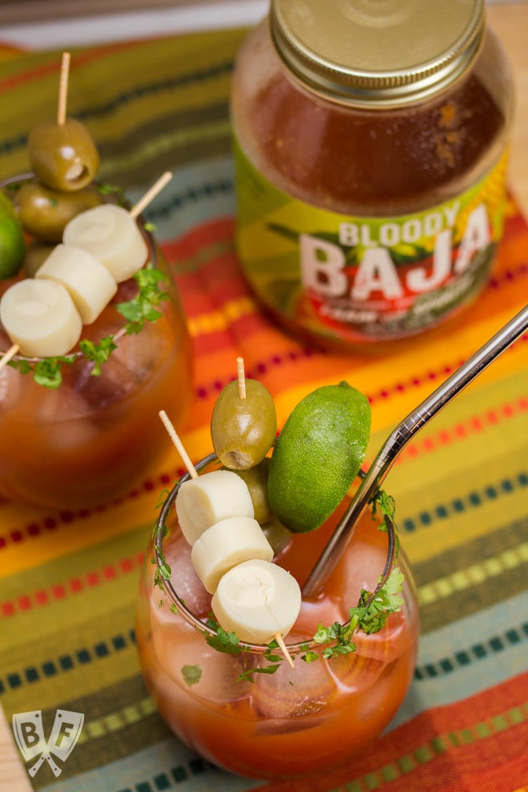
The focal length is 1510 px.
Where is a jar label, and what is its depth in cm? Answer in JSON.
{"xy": [367, 258], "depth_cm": 58.2}
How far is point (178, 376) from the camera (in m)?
0.555
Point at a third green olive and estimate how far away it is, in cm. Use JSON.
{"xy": [51, 208], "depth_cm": 52.8}
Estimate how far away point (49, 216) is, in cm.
52.7
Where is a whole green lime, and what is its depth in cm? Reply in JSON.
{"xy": [318, 456], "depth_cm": 45.4}
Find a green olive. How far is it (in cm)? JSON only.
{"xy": [243, 424], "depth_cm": 45.3}
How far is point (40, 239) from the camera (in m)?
0.538
